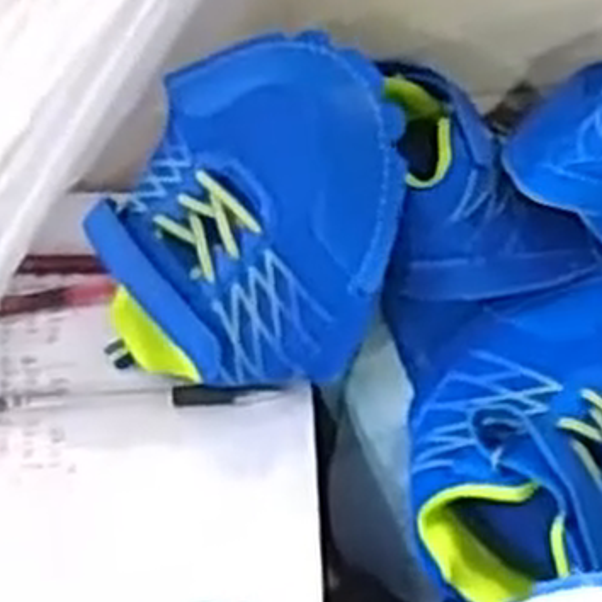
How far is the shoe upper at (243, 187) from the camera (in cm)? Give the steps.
Endpoints: (254, 38), (252, 387)
True size ~ 16.1 cm
Apparent size = sqrt((254 - 252)**2 + (387 - 38)**2) = 349 px
Focal length ~ 1350 px
Distance = focal length * true size / apparent size = 1350 * 16.1 / 349 = 62.3 cm
